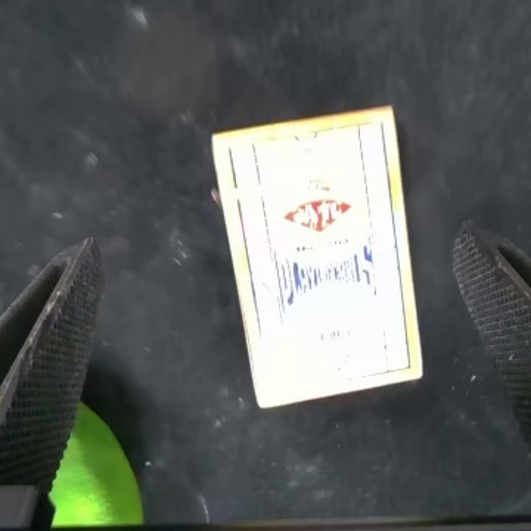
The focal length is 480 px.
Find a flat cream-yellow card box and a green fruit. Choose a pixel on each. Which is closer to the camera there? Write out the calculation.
Flat cream-yellow card box: at (320, 280), depth ≈ 16.7 cm
Green fruit: at (95, 480), depth ≈ 14.5 cm
Compare the depths: 14.5 < 16.7
Answer: green fruit
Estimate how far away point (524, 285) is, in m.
0.095
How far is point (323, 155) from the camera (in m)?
0.160
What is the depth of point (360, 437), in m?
0.195
